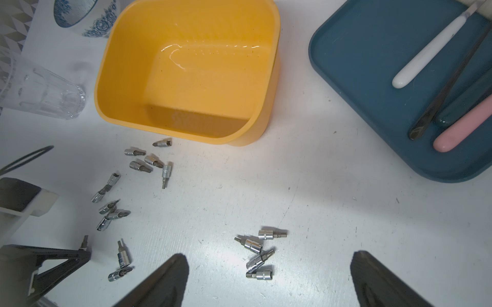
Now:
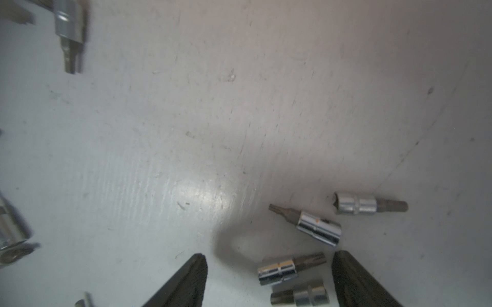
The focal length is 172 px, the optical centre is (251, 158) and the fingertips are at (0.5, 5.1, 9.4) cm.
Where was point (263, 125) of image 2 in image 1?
[232, 204]
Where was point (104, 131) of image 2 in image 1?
[172, 210]
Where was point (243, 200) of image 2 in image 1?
[225, 237]
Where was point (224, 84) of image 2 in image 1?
[218, 189]
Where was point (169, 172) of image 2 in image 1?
[196, 226]
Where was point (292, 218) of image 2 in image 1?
[242, 243]
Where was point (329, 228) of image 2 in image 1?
[256, 246]
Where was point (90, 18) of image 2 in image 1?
[172, 169]
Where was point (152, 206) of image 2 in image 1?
[187, 242]
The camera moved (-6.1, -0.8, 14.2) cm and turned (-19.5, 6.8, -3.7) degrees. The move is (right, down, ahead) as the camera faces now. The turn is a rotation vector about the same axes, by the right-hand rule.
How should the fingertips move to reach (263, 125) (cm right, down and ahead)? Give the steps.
Match in image 1: (232, 204)
Lens distortion: small
Corrected for the turn = (232, 204) rotated by (19.5, -6.8, 3.7) degrees = (211, 143)
Disparity in x = 211 - 263 = -52 px
Pixels from centre = 211 - 251 = -40 px
Depth = (focal length × move right - pixels from centre × move ahead) / disparity = (172 × (-6.1) - (-40) × 14.2) / (-52) = (-1049.2 - (-568)) / (-52) = -481.2 / (-52) = 9.3 cm
Right of the camera ≈ 0.6 cm
Down from the camera ≈ -1.6 cm
Offset = (right, down, depth) - fingertips = (0.6, -1.6, 9.3) - (0.5, 5.1, 9.4) = (0.1, -6.7, -0.1) cm
Between the fingers? no
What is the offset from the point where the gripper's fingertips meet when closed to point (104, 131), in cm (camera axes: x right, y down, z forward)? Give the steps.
Match in image 1: (172, 210)
Lens distortion: small
Corrected for the turn = (172, 210) rotated by (19.5, -6.8, 3.7) degrees = (148, 145)
Disparity in x = 148 - 104 = 44 px
Pixels from centre = 148 - 251 = -103 px
Depth = (focal length × move right - pixels from centre × move ahead) / disparity = (172 × (-6.1) - (-103) × 14.2) / 44 = (-1049.2 - (-1462.6)) / 44 = 413.4 / 44 = 9.4 cm
Right of the camera ≈ -8.1 cm
Down from the camera ≈ -1.3 cm
Offset = (right, down, depth) - fingertips = (-8.1, -1.3, 9.4) - (0.5, 5.1, 9.4) = (-8.6, -6.4, 0.0) cm
Between the fingers? no
